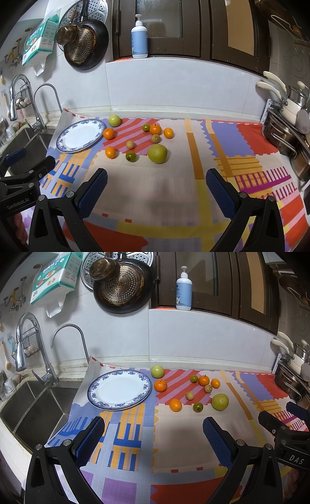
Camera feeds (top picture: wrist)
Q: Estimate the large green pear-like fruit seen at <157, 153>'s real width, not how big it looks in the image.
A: 4.8 centimetres.
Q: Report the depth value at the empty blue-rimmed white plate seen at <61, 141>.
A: 35.7 centimetres.
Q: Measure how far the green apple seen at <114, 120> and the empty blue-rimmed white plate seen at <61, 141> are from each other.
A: 23.7 centimetres.
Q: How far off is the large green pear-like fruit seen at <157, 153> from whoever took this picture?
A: 28.1 centimetres.
